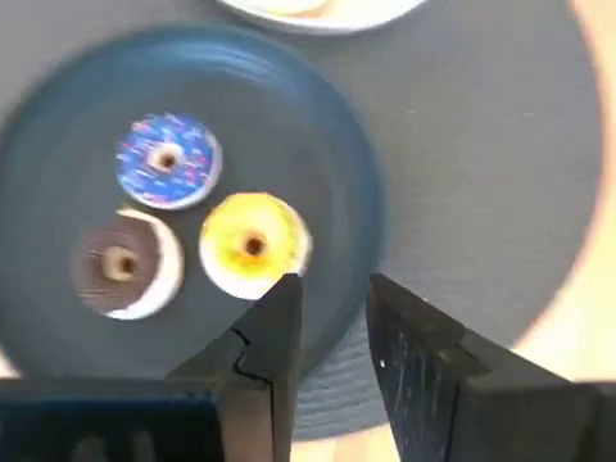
Question: Check the distance from my fingertips to the orange donut at pixel <250, 244>. Answer in centimetres. Leave out the unit.
Answer: 8.6

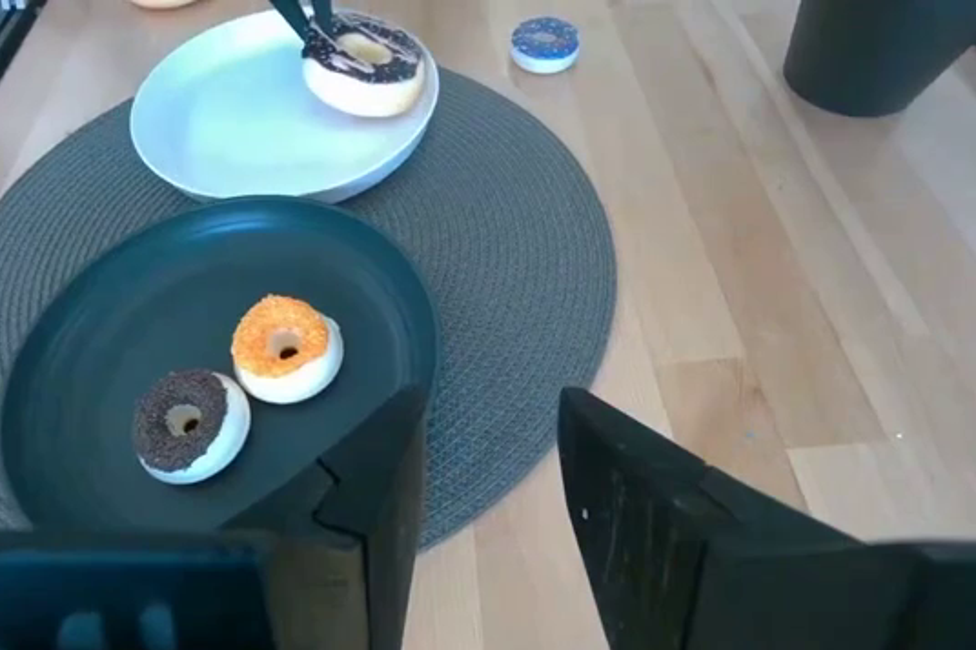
Question: Check the distance from my fingertips to the orange donut at pixel <286, 346>. Answer in centimetres. Leave out the unit.
Answer: 18.3

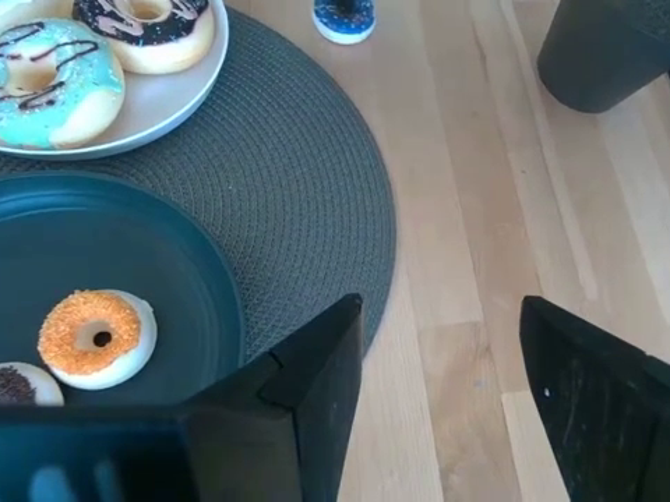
Question: Check the distance from my fingertips to the green donut at pixel <39, 85>. Answer in centimetres. Leave out the unit.
Answer: 27.9

